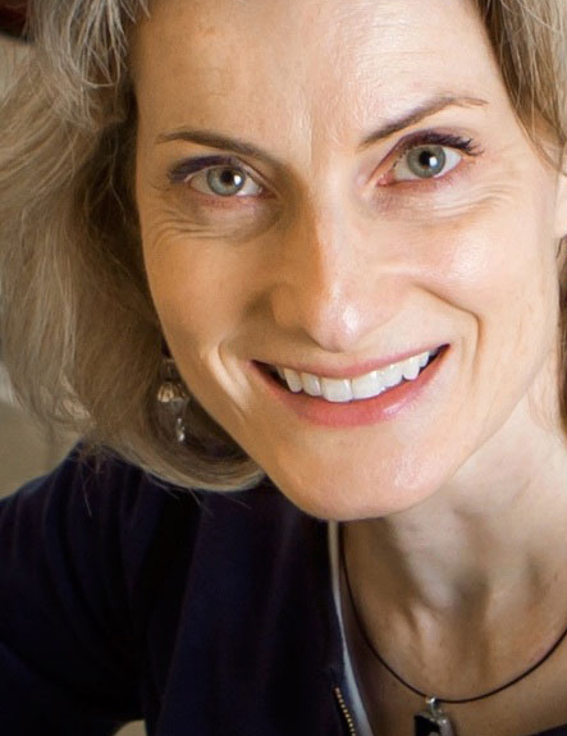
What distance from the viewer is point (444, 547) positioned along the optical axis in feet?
4.27

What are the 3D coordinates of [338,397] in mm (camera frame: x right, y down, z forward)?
(34, 18, 1144)

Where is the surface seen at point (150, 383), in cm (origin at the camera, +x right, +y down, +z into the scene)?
(-11, 1, 147)

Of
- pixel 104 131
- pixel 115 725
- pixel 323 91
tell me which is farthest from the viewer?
pixel 115 725

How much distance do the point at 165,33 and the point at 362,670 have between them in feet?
1.75

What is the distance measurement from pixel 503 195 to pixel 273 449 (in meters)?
0.22

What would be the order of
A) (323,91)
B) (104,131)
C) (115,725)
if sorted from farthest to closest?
(115,725)
(104,131)
(323,91)

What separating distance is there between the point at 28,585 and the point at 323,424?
435 mm

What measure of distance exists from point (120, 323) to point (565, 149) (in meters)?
0.43

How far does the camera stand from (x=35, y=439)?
10.9 feet

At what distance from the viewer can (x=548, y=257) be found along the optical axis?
1.18 m

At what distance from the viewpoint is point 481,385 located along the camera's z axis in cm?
114

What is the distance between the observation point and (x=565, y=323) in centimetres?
131

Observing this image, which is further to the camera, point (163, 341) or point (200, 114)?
point (163, 341)

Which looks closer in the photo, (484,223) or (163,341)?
(484,223)

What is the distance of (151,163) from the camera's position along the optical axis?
3.90 feet

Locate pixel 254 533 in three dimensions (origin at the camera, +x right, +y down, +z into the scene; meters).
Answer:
(-0.02, 0.13, 1.45)

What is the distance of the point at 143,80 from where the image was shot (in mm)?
1173

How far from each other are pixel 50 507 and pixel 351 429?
45 centimetres

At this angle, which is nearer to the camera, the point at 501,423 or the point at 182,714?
the point at 501,423

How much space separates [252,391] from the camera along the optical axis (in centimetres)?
118

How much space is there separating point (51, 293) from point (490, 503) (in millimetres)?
387

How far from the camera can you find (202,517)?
4.80 feet
